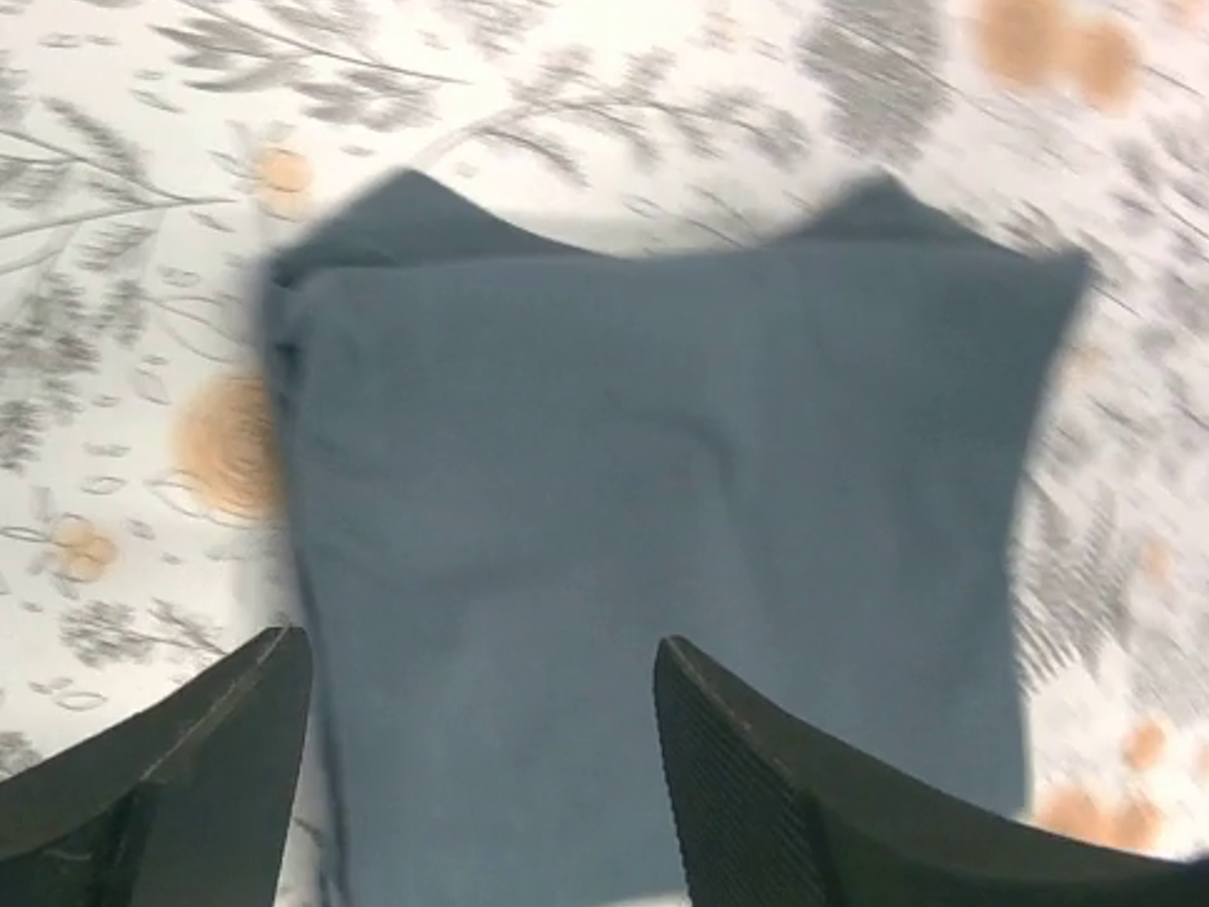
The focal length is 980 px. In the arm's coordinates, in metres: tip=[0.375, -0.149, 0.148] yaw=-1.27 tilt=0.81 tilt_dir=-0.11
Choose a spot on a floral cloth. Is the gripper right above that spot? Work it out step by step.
Floral cloth: pixel (6, 153)
Where the gripper would land: (311, 547)
Error right in the image ≈ -0.067 m
Error up in the image ≈ 0.095 m
Image right, in the arm's axes = (cos(yaw), sin(yaw)) = (cos(-1.27), sin(-1.27)) = (0.296, -0.955)
Image up, in the arm's axes = (-sin(yaw), cos(yaw)) = (0.955, 0.296)
Move = error right * image right + error up * image up = -0.067 * (0.296, -0.955) + 0.095 * (0.955, 0.296) = (0.071, 0.092) m
Target = tip + move = (0.375, -0.149) + (0.071, 0.092) = (0.446, -0.057) m
Length of the move = sqrt(0.071^2 + 0.092^2) = 0.116 m
Lined up (within 0.02 m)? 0.116 >= 0.02, so no
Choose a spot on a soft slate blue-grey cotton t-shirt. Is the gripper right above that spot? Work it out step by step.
Soft slate blue-grey cotton t-shirt: pixel (565, 458)
Where the gripper would land: (311, 547)
Error right in the image ≈ 0.073 m
Error up in the image ≈ 0.020 m
Image right, in the arm's axes = (cos(yaw), sin(yaw)) = (cos(-1.27), sin(-1.27)) = (0.296, -0.955)
Image up, in the arm's axes = (-sin(yaw), cos(yaw)) = (0.955, 0.296)
Move = error right * image right + error up * image up = 0.073 * (0.296, -0.955) + 0.020 * (0.955, 0.296) = (0.041, -0.064) m
Target = tip + move = (0.375, -0.149) + (0.041, -0.064) = (0.416, -0.213) m
Length of the move = sqrt(0.041^2 + (-0.064)^2) = 0.076 m
Lined up (within 0.02 m)? 0.076 >= 0.02, so no
